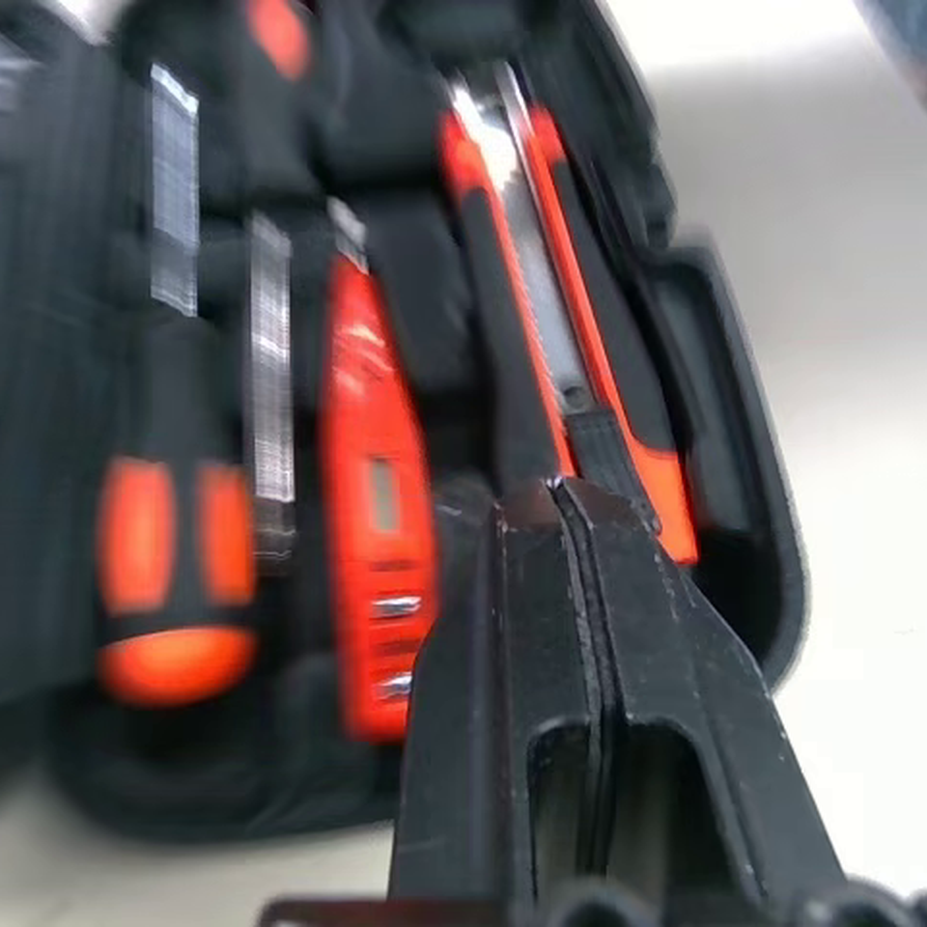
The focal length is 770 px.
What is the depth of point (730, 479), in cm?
14.5
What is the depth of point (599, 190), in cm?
18.3
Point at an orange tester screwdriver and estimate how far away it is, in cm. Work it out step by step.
Pixel: (379, 503)
Edge pixels: (324, 475), (426, 465)
Size in pixels = √((426 - 324)² + (475 - 465)²) = 102 px
Actual size ≈ 2.0 cm
Distance from the camera = focal length × actual size / size in pixels = 770 × 2.0 / 102 = 15.1 cm
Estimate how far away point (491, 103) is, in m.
0.199
